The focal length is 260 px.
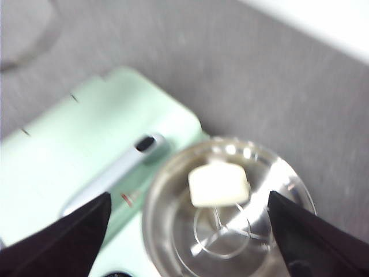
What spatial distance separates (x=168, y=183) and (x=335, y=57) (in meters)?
0.464

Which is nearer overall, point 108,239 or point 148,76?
point 108,239

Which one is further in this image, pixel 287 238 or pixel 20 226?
pixel 20 226

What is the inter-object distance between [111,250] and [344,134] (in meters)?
0.400

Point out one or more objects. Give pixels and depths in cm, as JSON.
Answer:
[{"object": "steamer", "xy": [230, 219], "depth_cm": 28.0}, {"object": "smooth bun", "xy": [219, 183], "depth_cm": 25.8}]

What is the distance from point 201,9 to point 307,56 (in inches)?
10.17

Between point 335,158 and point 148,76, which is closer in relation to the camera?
point 335,158

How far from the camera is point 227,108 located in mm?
464

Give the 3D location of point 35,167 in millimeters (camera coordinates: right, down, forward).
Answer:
(-178, 35, 303)

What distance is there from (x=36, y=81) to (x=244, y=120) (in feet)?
1.283

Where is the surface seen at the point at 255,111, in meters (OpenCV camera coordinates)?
(0.117, -0.047, 0.462)

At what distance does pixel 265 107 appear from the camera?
0.466 metres

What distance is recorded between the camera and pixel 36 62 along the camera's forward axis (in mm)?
514

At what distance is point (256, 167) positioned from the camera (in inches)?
10.45

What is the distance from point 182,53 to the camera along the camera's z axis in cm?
53.3

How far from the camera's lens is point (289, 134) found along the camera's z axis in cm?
43.9

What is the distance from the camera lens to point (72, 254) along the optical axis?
0.089 meters

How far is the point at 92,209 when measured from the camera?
0.102 m
